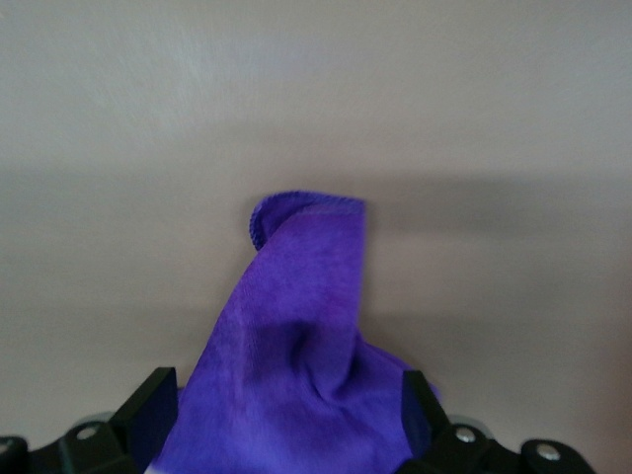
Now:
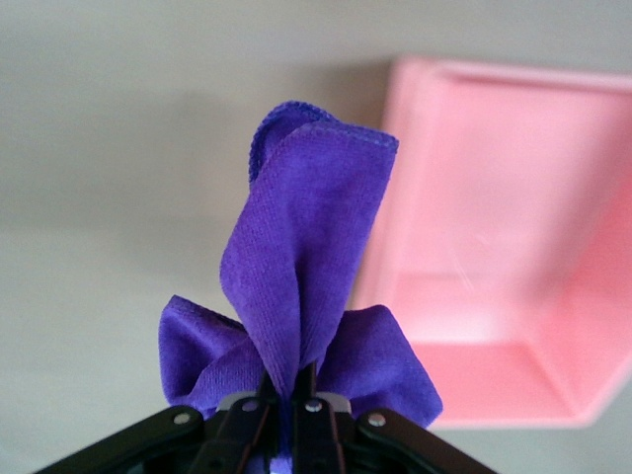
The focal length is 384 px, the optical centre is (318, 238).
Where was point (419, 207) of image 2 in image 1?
out of view
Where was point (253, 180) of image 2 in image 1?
moved
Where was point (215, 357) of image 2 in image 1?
moved
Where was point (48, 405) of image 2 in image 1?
out of view
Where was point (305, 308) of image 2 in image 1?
moved
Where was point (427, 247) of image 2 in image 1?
out of view
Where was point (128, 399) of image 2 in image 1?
out of view
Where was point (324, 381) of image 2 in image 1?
moved
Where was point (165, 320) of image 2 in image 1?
moved
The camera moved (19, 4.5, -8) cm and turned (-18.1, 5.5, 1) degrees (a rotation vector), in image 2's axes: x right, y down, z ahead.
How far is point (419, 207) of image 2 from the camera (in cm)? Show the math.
Same point in image 1: out of view, so can't triangulate
Depth by eye ≈ 34.3 cm
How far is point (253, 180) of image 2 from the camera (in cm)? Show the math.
Same point in image 1: it moved, so can't triangulate
Depth by eye ≈ 20.1 cm
